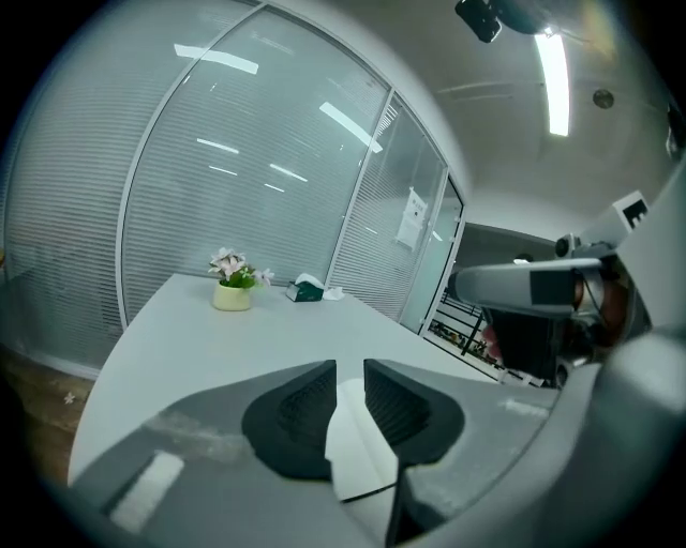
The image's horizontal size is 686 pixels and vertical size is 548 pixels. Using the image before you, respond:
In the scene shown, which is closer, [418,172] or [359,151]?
[359,151]

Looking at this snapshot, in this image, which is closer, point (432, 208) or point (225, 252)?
point (225, 252)

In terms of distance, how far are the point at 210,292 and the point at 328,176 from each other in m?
0.773

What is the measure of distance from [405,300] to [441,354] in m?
1.128

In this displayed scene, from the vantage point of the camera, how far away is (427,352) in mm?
535

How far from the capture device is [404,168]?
3.543ft

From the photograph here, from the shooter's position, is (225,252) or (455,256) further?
(455,256)

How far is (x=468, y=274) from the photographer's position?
83 millimetres

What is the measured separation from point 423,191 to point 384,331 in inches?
52.24

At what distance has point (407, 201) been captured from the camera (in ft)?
3.957

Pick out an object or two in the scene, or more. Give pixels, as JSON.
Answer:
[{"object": "white page", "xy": [351, 447]}]

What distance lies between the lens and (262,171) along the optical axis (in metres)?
0.593

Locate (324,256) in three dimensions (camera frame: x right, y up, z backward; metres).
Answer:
(-0.126, 0.112, -0.922)

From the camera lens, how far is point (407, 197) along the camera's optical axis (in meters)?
1.191

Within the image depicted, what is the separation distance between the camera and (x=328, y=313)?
66.5cm

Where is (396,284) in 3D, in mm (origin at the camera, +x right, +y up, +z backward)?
(455, -78, -1433)

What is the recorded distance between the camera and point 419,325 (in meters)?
2.187

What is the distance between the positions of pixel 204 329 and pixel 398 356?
54.8 cm
